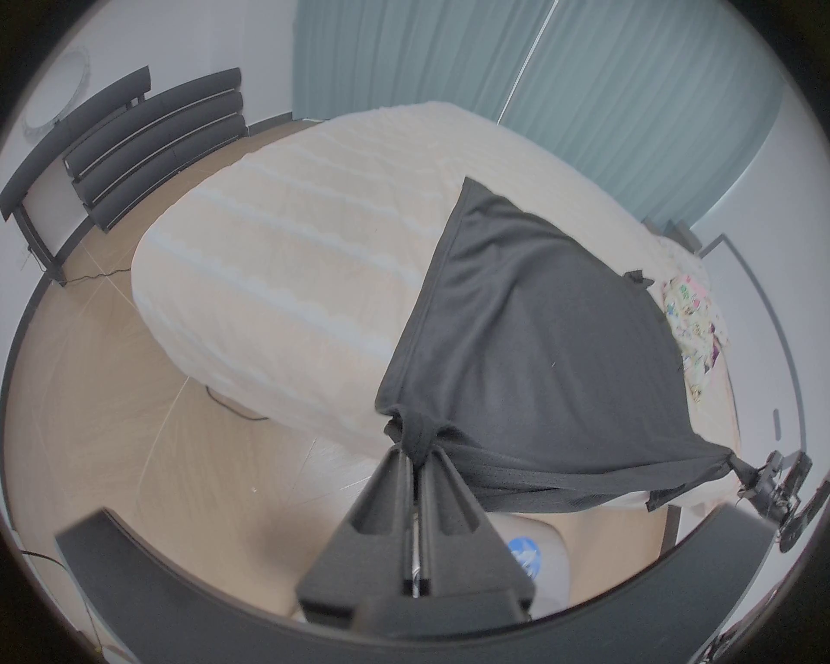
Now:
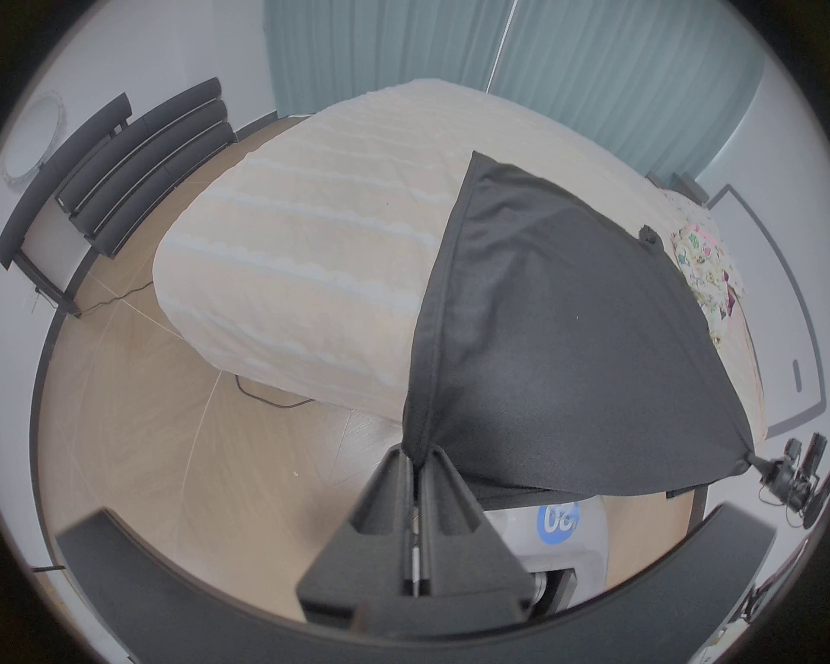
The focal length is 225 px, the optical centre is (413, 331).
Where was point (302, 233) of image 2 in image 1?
[280, 252]
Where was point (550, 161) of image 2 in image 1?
[551, 202]
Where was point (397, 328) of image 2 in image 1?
[365, 373]
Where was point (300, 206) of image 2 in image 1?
[284, 222]
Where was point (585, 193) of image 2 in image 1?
[581, 238]
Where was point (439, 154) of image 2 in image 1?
[440, 183]
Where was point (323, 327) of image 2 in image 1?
[286, 361]
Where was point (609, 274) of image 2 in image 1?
[597, 329]
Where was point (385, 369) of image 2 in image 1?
[348, 413]
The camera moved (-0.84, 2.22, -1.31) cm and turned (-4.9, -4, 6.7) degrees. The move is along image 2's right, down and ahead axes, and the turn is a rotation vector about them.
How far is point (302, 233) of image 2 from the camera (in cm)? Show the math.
Match in image 1: (280, 252)
Lens distortion: too large to triangulate
Estimated depth ≈ 19.4 cm
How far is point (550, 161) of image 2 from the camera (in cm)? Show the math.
Match in image 1: (551, 202)
Lens distortion: too large to triangulate
Estimated depth ≈ 38.7 cm
